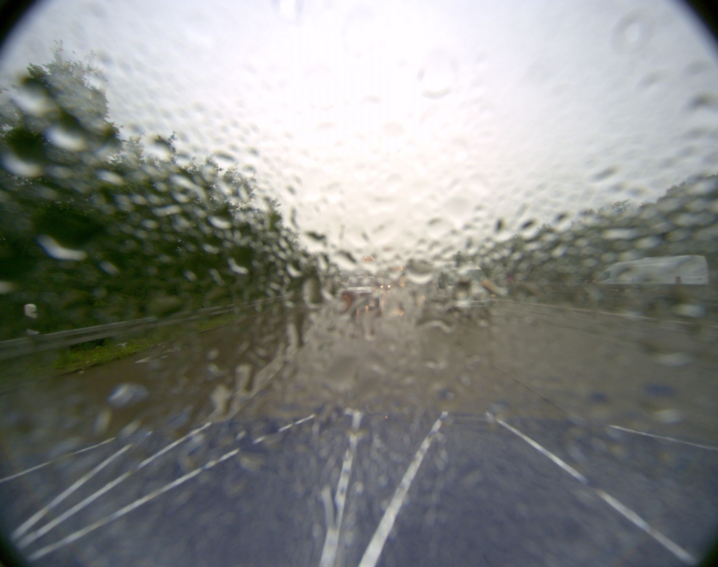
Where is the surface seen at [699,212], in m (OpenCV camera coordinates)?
(38.07, -8.27, 28.31)

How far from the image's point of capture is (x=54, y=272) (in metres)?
8.38

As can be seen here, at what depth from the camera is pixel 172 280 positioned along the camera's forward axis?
1276 centimetres

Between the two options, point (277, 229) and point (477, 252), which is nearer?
point (277, 229)

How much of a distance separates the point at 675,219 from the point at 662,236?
7.49 ft

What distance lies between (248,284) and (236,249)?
3.67 m

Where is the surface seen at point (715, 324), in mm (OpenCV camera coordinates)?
(11073, 1199, 7860)

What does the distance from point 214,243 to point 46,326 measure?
9.31m

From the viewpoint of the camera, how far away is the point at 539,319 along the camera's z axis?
10.1 metres

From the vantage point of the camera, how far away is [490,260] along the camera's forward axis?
72781mm

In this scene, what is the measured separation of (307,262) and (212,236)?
2619 centimetres

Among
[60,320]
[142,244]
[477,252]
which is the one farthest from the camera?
[477,252]

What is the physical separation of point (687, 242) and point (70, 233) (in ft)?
175

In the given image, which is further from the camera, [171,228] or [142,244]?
[171,228]

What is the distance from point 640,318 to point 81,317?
20.8 meters

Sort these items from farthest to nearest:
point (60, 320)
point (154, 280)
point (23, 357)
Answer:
point (154, 280) → point (60, 320) → point (23, 357)

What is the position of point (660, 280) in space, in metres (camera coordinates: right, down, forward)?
(20.27, -0.43, 17.00)

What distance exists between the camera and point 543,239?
169ft

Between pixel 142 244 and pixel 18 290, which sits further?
pixel 142 244

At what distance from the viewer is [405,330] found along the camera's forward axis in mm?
8540

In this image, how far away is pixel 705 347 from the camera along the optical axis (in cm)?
576

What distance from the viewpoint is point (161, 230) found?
1326cm

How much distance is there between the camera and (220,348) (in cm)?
680
